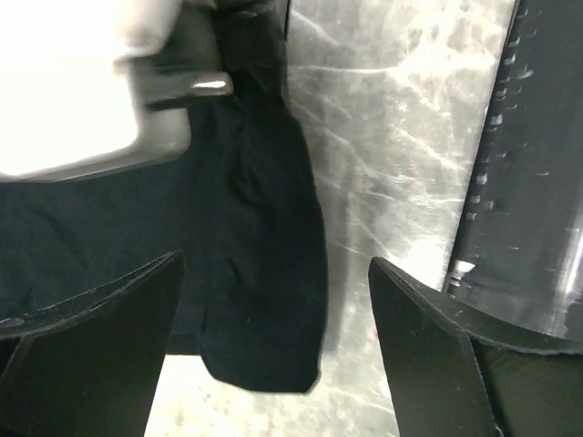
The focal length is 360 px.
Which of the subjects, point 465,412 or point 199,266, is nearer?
point 465,412

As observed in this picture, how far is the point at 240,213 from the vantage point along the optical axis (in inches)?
9.27

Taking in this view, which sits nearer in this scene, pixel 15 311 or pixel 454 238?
pixel 454 238

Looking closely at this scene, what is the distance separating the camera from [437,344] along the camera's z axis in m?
0.081

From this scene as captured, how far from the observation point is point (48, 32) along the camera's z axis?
2.65 inches

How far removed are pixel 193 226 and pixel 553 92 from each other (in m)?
0.253

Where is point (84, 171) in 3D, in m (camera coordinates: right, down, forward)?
(-0.048, -0.012, 0.083)

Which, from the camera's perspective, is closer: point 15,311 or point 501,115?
point 501,115

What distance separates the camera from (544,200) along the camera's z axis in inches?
8.72

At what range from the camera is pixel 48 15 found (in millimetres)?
68

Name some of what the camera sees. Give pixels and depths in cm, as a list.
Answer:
- loose roll [269,274]: 23.2 cm

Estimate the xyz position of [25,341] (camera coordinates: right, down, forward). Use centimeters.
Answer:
(-4.6, 2.1, 6.2)

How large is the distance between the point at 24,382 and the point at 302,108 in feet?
0.735

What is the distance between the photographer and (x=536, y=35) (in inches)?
8.63

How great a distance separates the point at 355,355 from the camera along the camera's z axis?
251 mm

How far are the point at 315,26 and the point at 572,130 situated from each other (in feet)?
0.583

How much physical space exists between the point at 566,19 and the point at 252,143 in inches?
8.08

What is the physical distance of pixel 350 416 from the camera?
25.4 centimetres
